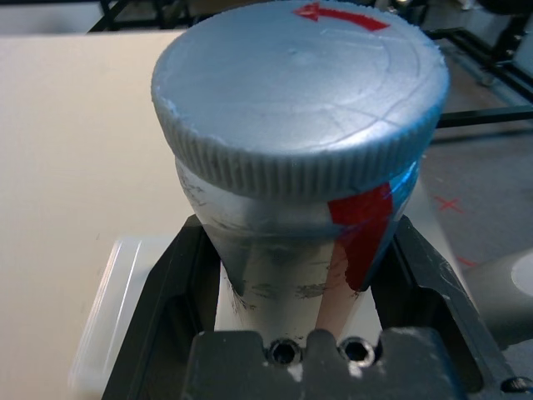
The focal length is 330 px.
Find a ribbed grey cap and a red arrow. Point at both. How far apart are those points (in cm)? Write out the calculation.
Ribbed grey cap: pixel (280, 104), depth ≈ 5.7 cm
Red arrow: pixel (337, 14), depth ≈ 7.3 cm
Gap in the image plane ≈ 2.8 cm
Depth gap = 7.3 - 5.7 = 1.6 cm
Distance = √(gap in the image plane² + depth gap²) = √(2.8² + 1.6²) = 3.2 cm
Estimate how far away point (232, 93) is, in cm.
6.0
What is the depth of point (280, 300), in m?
0.088
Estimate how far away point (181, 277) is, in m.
0.083
